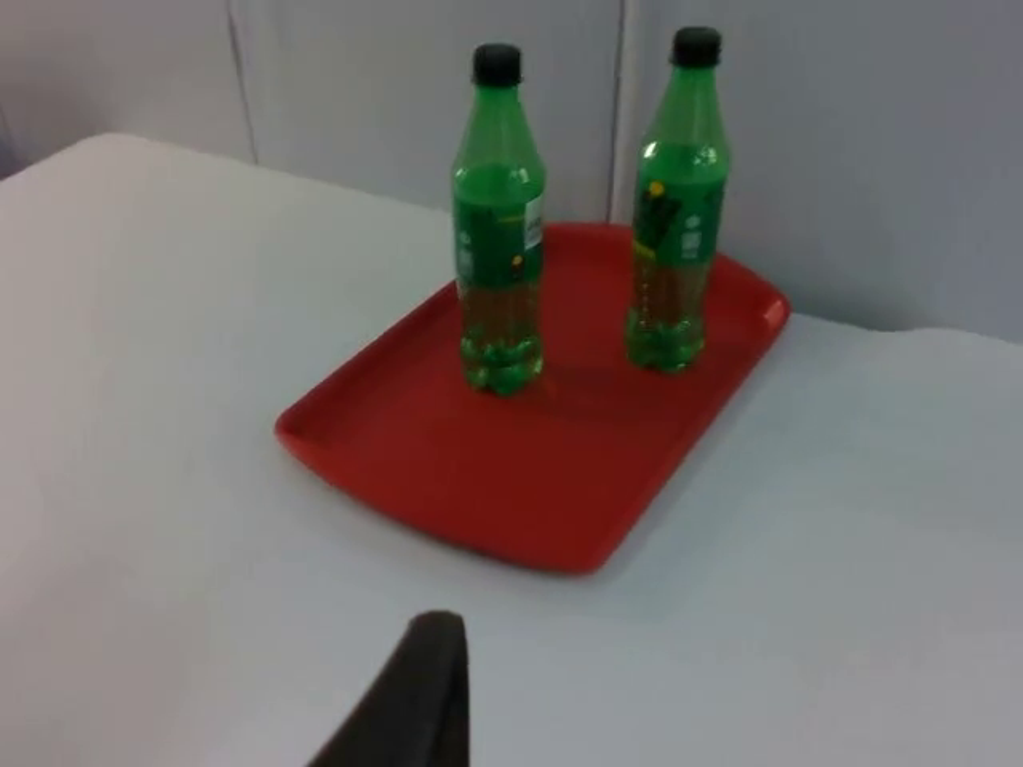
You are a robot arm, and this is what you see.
For the bottle @ (x=499, y=176), the width is 5.6 centimeters.
End to end, the bottle @ (x=499, y=176) spans about 24.1 centimeters.
The estimated distance from the bottle @ (x=499, y=176) to the tray @ (x=537, y=478) is 19.6 centimeters.
The camera depth at the tray @ (x=537, y=478) is 64.3 centimeters.
